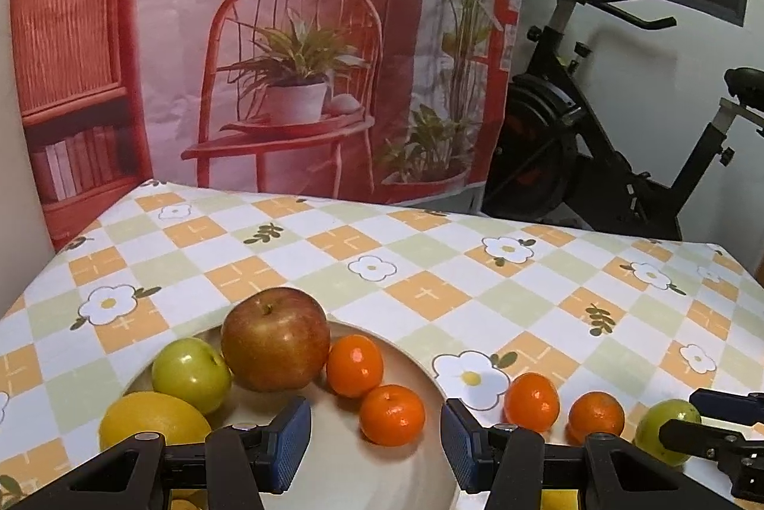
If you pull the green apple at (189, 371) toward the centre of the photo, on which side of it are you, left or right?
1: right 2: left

1: right

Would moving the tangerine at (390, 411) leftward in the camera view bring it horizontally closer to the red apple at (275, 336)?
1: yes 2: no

1: yes

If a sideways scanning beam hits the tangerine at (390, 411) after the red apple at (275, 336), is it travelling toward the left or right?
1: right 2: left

1: right

